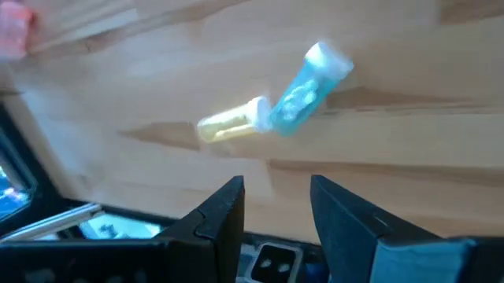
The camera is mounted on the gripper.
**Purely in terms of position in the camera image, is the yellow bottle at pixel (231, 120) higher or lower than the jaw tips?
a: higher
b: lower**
a: higher

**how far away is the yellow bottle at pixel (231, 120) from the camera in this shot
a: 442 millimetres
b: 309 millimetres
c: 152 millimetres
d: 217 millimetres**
d: 217 millimetres

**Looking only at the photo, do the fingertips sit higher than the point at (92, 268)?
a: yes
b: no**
a: yes

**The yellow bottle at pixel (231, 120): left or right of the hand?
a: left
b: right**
a: left

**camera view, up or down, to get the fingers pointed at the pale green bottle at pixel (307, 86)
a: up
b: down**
a: up

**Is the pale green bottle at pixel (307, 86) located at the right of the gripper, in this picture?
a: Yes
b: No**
a: Yes

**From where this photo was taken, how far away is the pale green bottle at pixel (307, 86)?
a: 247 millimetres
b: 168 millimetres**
b: 168 millimetres

